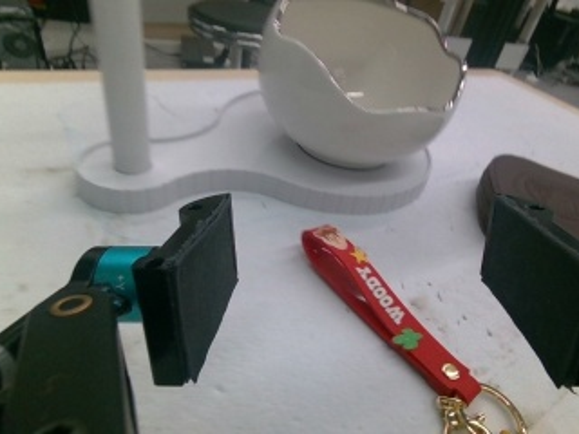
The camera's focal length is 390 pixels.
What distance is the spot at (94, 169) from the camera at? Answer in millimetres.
229mm
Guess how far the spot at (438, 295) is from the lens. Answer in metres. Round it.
0.21m
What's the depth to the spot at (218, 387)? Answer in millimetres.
154mm
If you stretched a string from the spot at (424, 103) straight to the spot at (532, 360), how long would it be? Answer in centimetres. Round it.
18cm
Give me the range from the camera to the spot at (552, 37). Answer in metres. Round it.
3.26m
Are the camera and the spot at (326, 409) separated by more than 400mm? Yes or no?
no
